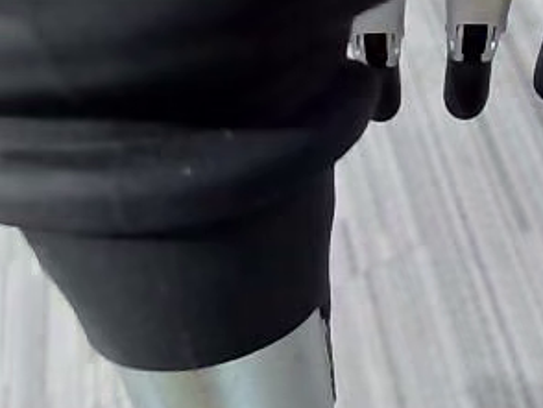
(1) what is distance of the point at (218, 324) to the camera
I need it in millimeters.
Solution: Depth: 67 millimeters.
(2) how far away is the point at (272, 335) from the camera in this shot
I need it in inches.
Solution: Approximately 3 inches.
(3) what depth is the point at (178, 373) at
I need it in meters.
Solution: The depth is 0.07 meters.
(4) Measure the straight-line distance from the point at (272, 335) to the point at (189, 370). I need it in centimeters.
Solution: It's about 1 centimeter.
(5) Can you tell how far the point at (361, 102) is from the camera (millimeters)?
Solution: Its depth is about 67 millimeters.
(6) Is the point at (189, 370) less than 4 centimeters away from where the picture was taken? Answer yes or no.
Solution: No
